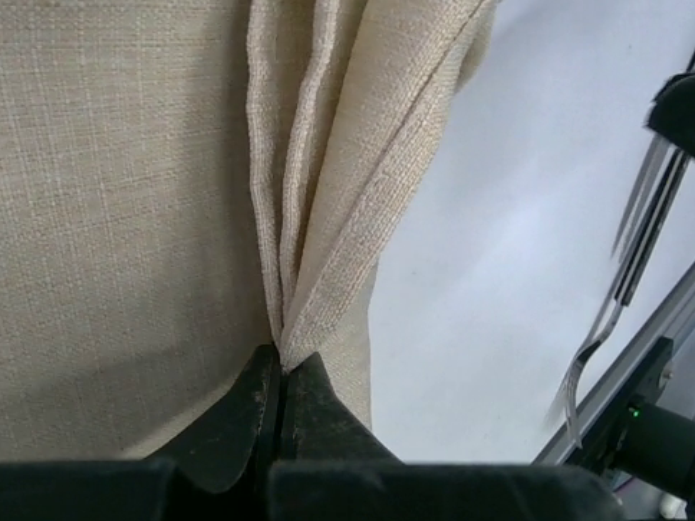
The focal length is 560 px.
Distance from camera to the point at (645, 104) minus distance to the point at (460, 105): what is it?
The point at (645, 104) is farther by 128 millimetres.
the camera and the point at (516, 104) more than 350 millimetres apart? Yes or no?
No
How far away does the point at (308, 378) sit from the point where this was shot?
Roughly 113 millimetres from the viewpoint.
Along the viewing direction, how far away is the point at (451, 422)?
Around 275 millimetres.
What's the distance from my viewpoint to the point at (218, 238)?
I'd say 142 millimetres.
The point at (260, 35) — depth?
It's about 126 millimetres away.
